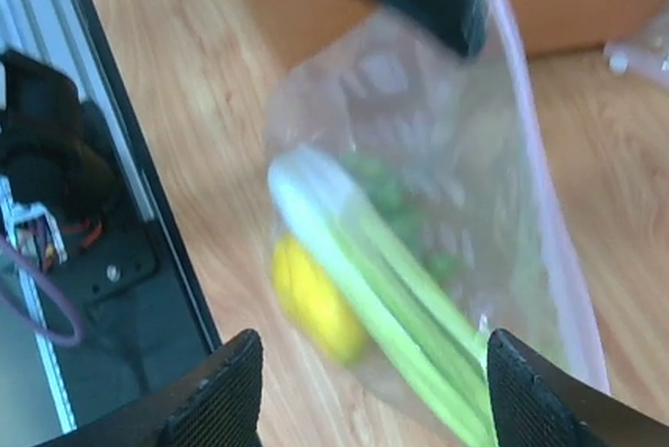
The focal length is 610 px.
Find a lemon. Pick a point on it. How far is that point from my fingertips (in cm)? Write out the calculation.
Where the fingertips would meet: at (375, 347), depth ≈ 14.9 cm
Lemon: at (312, 301), depth ≈ 42.7 cm
Forward = object depth - fingertip depth = 42.7 - 14.9 = 27.8 cm
Right of the fingertips ≈ -4.6 cm
Down from the fingertips ≈ 0.6 cm
Straight-line distance = √(forward² + right² + down²) = √(27.8² + (-4.6)² + 0.6²) = 28.2 cm
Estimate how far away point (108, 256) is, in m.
0.52
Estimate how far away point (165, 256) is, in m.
0.52
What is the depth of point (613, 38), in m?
0.50
